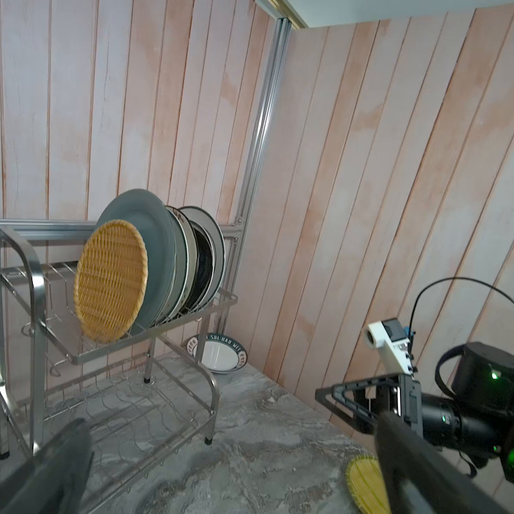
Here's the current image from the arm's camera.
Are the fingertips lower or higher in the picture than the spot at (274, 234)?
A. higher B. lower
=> B. lower
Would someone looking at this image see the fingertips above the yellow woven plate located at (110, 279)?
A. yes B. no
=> B. no
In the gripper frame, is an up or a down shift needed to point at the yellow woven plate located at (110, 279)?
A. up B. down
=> B. down
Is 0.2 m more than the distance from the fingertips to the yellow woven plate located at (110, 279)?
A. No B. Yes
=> A. No
